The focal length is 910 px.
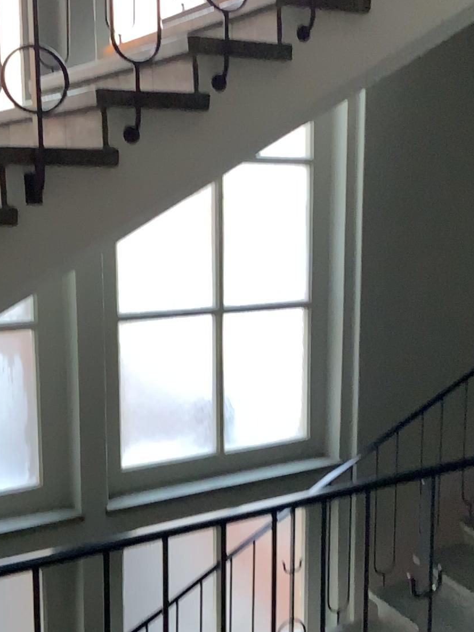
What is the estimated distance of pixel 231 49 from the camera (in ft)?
9.25

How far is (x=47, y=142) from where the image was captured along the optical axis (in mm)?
2878

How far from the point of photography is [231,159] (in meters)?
2.88

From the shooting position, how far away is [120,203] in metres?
2.70

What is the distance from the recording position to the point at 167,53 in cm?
280

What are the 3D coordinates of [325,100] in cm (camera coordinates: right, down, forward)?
(29, -71, 298)

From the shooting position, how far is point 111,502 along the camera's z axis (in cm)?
491

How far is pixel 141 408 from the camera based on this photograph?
504 centimetres

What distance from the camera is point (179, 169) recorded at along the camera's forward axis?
2767 millimetres

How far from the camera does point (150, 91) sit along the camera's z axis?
2833 millimetres

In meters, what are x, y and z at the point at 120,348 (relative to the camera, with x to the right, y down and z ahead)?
(-0.62, 0.17, 4.89)
